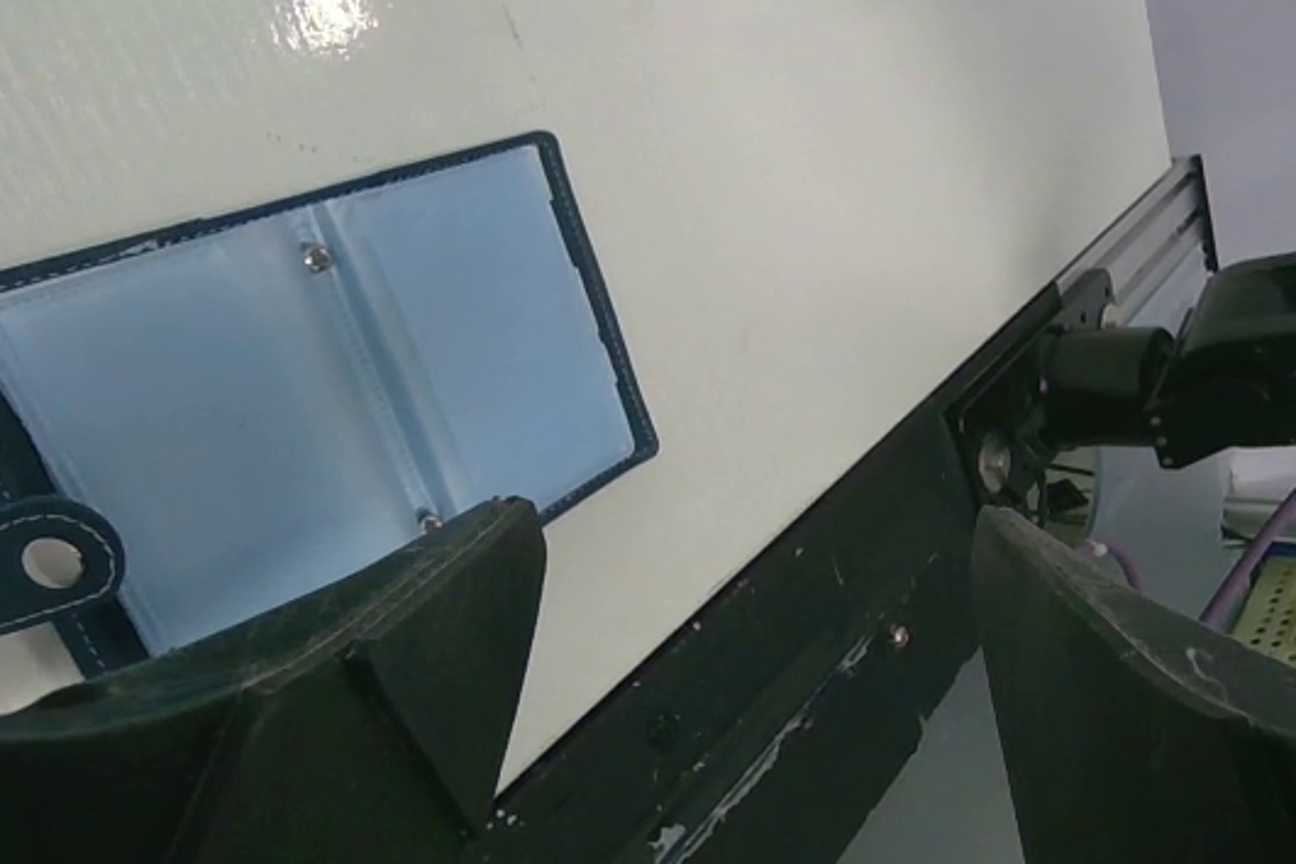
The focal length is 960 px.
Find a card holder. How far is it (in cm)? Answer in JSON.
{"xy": [294, 384], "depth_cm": 21.6}
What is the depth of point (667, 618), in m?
0.315
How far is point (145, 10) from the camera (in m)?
0.199
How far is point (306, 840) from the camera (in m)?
0.078
